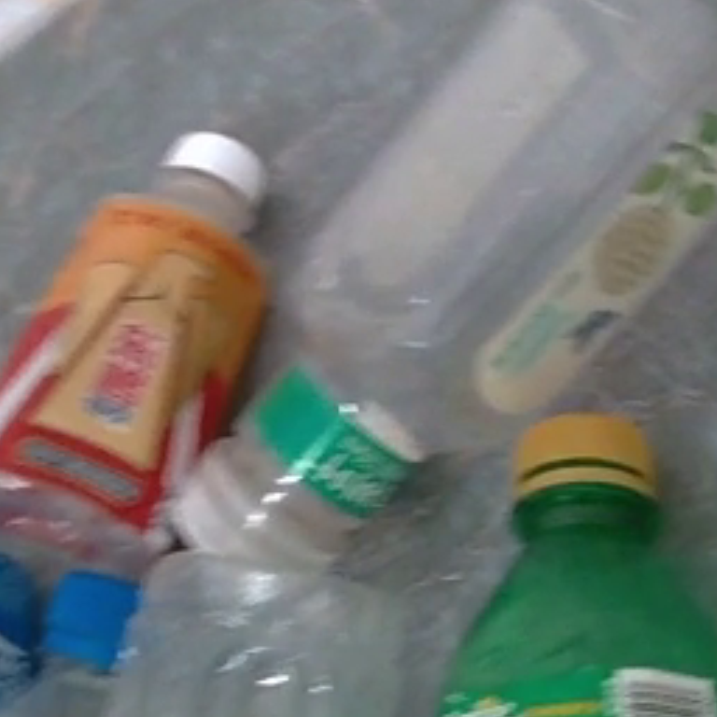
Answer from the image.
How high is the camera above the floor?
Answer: 23.0cm
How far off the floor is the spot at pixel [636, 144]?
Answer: 5.0cm
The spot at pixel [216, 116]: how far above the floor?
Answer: 0.0cm
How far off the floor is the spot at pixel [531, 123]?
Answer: 5.6cm
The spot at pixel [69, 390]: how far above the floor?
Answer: 6.1cm
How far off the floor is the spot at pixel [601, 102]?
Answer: 5.5cm
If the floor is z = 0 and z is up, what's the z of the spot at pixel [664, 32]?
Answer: 5.6cm
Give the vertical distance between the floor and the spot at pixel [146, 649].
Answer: 5.7cm
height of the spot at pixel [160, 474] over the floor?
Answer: 3.9cm
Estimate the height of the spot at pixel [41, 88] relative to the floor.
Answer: 0.0cm
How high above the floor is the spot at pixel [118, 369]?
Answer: 5.2cm
